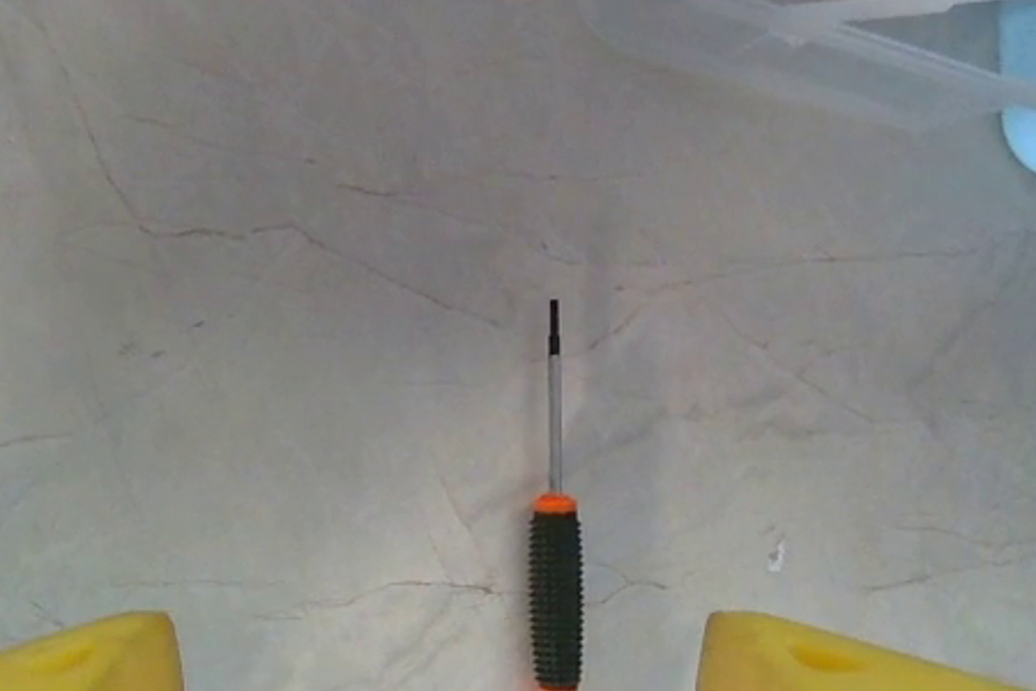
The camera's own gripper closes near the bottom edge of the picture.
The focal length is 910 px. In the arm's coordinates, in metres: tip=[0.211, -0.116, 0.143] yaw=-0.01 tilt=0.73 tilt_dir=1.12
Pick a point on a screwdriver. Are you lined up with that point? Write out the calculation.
Screwdriver: pixel (555, 583)
Spot straight below the gripper: (243, 572)
Error right in the image ≈ 0.074 m
Error up in the image ≈ -0.004 m
Image right, in the arm's axes = (cos(yaw), sin(yaw)) = (cos(-0.01), sin(-0.01)) = (1.000, -0.010)
Image up, in the arm's axes = (-sin(yaw), cos(yaw)) = (0.010, 1.000)
Move = error right × image right + error up × image up = 0.074 × (1.000, -0.010) + (-0.004) × (0.010, 1.000) = (0.074, -0.005) m
New position = tip + move = (0.211, -0.116) + (0.074, -0.005) = (0.285, -0.121) m
Distance to move = √(0.074² + (-0.005)²) = 0.074 m
Lined up (within 0.02 m)? 0.074 ≥ 0.02, so no
